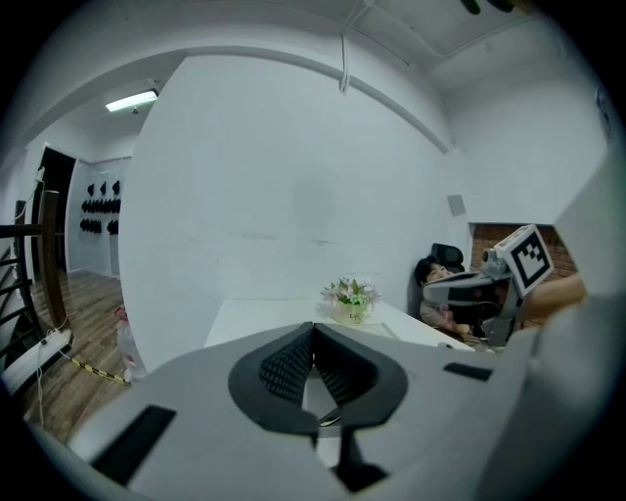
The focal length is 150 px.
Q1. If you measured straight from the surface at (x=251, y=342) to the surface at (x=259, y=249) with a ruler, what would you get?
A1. 58.4 centimeters.

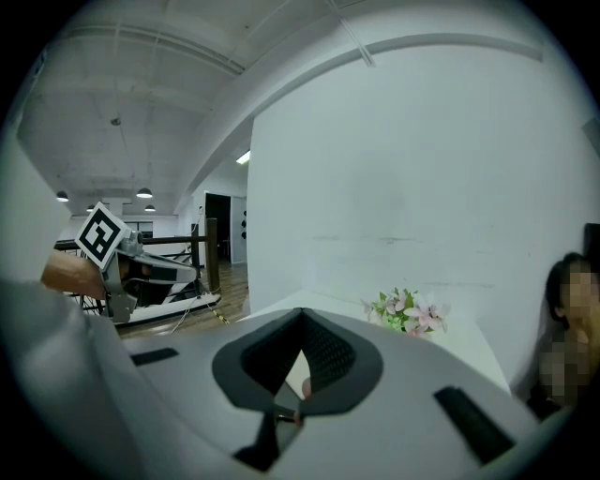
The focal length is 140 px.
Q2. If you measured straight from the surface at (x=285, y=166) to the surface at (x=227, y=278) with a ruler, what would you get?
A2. 324.4 centimeters.

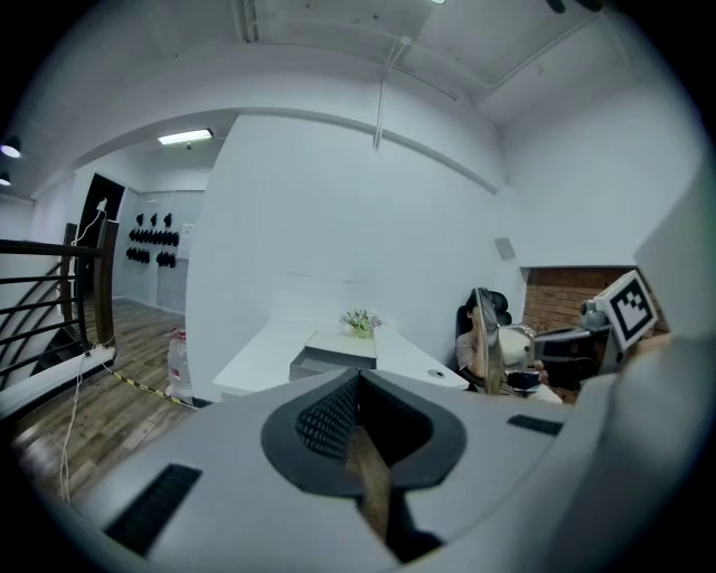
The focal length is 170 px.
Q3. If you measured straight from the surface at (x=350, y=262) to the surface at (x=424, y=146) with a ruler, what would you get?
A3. 109.4 centimeters.

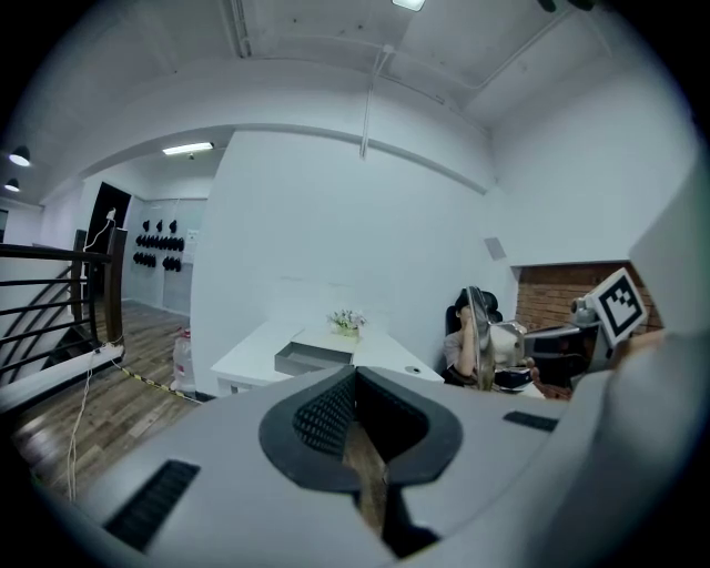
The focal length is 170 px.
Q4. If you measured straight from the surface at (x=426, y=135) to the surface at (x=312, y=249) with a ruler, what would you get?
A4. 144.2 centimeters.

